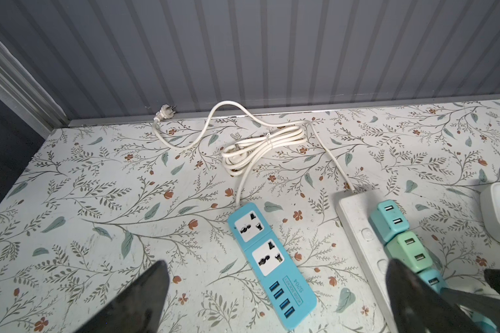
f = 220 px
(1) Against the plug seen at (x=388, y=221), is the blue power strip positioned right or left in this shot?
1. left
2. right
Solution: 1
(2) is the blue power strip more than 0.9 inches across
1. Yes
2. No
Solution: 1
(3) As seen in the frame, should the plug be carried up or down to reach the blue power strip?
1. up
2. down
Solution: 2
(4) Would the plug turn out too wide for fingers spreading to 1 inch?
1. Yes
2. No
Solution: 1
